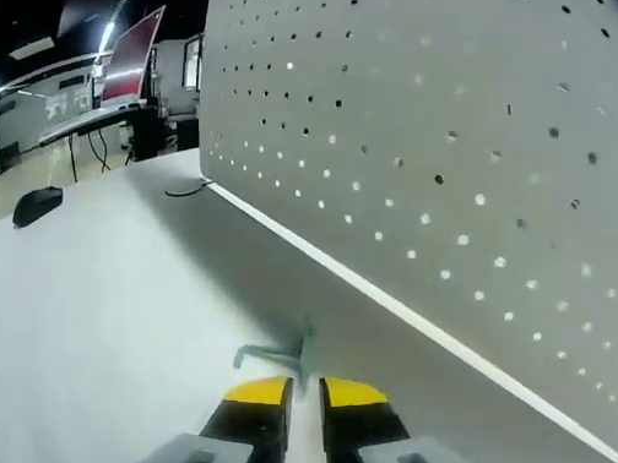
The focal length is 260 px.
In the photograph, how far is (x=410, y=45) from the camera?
0.110 meters

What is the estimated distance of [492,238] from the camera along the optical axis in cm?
11.5

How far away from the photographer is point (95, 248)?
190 mm

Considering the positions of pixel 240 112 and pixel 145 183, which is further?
pixel 145 183

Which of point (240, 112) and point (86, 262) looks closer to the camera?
point (86, 262)

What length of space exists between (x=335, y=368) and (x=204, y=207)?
8.69 inches

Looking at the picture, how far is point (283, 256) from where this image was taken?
21.7 centimetres

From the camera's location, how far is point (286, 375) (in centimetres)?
12.6

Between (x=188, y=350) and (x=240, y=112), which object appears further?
(x=240, y=112)

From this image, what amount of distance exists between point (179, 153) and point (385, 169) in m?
0.447

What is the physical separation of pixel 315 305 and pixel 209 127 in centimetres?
24.3

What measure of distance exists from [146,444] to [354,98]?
0.227 metres

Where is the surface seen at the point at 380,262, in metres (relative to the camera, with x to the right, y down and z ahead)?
(0.050, 0.021, 0.175)

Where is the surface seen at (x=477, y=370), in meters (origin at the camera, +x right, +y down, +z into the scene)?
(0.118, 0.093, 0.132)

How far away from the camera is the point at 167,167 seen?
0.385 metres

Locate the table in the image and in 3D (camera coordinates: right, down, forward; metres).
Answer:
(91, 360), at (-0.134, 0.075, 0.101)

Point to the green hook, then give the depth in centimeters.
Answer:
[285,350], 14.0 centimeters

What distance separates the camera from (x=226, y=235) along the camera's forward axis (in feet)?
0.766

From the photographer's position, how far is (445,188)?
0.419ft
